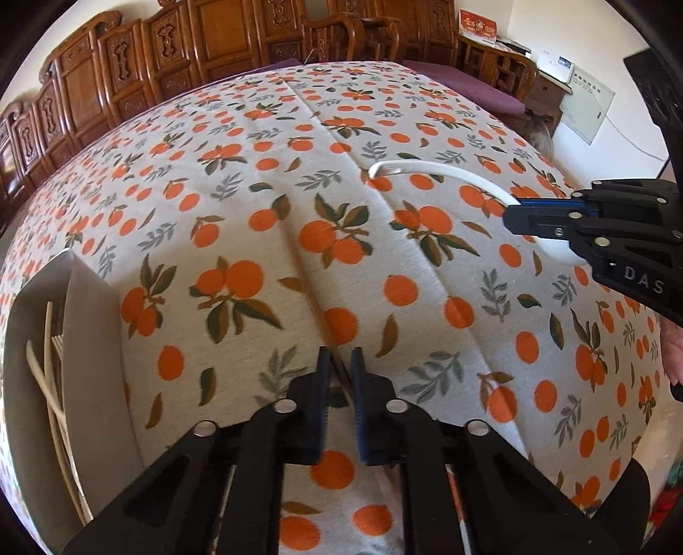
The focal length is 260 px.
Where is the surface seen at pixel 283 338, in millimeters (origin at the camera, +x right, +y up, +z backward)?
(-30, -25, -134)

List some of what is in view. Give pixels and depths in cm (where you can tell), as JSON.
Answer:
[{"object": "grey organizer tray", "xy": [92, 342]}, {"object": "orange-print tablecloth", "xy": [427, 299], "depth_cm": 14.7}]

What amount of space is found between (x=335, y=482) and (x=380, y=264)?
12.4cm

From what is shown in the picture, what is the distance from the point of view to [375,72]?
381mm

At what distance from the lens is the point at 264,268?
0.155 m

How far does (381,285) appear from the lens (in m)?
0.151

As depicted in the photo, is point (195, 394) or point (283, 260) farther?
point (283, 260)

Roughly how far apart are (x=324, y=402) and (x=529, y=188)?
28.4cm

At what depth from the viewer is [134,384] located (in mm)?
115

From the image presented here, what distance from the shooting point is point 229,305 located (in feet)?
0.470

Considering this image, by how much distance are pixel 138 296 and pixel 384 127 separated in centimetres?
28.3

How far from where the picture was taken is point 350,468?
0.103 metres

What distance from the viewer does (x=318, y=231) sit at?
6.69 inches

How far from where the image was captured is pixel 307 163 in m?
0.209

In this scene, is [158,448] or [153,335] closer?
[158,448]

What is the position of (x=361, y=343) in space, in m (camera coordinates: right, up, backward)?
(0.010, -0.028, -0.134)

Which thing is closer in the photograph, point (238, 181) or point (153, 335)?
point (153, 335)

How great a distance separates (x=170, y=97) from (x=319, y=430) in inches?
50.65
